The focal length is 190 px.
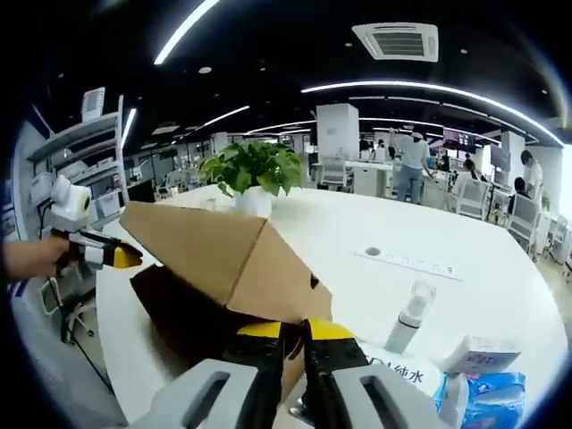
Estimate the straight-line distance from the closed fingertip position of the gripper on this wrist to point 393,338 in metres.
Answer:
0.130

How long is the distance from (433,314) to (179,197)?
1.620 m

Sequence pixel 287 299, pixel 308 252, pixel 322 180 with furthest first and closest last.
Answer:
pixel 322 180 > pixel 308 252 > pixel 287 299

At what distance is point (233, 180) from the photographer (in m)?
0.609

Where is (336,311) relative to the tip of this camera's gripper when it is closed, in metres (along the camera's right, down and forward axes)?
(0.056, 0.078, 0.158)

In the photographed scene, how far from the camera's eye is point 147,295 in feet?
0.775

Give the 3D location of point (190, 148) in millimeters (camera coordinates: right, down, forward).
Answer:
(-3538, -2766, 5257)

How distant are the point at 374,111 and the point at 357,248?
20.861ft

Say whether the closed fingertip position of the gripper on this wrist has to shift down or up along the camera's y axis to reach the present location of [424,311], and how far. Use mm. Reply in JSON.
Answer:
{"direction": "down", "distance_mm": 26}

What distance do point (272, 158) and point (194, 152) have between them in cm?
630.2

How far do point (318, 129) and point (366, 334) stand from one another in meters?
5.744

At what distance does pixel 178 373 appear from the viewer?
16.6cm

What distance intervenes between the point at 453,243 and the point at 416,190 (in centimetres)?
242.5

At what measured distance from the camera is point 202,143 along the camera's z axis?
5.438 metres

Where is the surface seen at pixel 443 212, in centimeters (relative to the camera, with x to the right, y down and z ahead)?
(73.5, -9.0, 72.3)

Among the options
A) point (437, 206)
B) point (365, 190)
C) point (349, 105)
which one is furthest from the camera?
point (349, 105)

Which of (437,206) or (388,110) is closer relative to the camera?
(437,206)

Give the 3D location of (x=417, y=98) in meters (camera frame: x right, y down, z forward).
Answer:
(3.239, -3.489, 3.288)

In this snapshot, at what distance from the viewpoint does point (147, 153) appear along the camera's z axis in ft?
14.379

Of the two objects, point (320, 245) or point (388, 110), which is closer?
point (320, 245)

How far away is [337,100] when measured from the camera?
4.432 m

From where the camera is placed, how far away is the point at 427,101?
3.198 metres

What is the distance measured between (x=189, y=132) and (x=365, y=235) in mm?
6733

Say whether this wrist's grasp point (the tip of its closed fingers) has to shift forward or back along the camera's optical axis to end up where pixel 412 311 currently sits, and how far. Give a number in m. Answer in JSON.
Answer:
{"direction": "forward", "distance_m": 0.025}

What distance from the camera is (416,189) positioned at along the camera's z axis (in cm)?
237.2

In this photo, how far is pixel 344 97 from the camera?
165.80 inches

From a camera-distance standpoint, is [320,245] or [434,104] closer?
[320,245]
